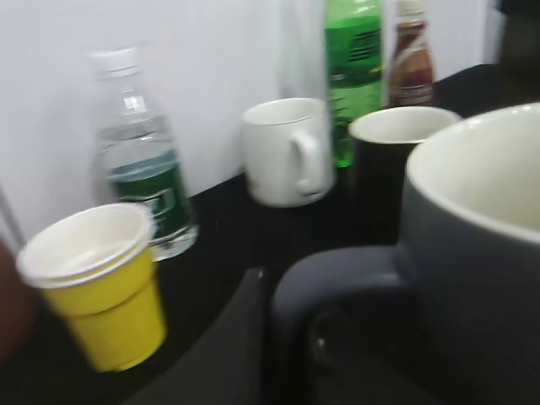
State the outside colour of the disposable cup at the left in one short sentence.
The cup is yellow on the outside.

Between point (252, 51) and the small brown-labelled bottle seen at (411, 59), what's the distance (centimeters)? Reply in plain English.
Approximately 17.6 cm.

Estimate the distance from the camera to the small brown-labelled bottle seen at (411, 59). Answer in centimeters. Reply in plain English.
Looks like 46.5 cm.

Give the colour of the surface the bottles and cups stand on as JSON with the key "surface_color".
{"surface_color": "black"}

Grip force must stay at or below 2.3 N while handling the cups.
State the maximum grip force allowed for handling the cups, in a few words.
2.3 N at most

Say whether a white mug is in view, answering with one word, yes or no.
Yes

